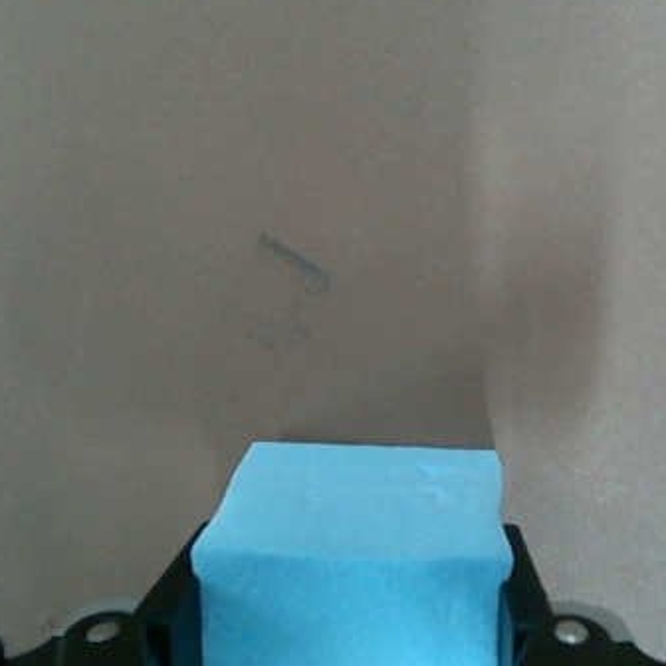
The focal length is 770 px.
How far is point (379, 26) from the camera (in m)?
0.17
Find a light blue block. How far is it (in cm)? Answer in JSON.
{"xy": [353, 563], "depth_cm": 12.7}
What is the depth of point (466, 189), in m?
0.18
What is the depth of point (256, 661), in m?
0.13
